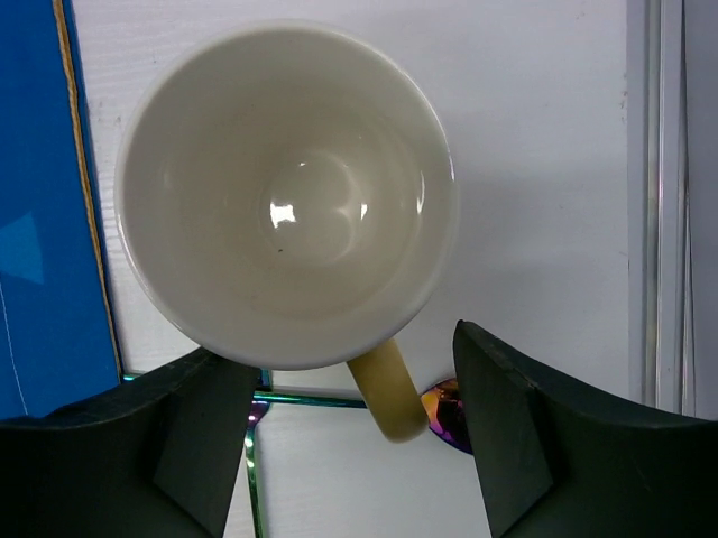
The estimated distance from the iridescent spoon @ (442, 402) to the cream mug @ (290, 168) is 12.5 cm.
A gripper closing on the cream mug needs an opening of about 7.8 cm.
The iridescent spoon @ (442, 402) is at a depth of 20.5 cm.
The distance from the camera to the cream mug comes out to 17.8 cm.
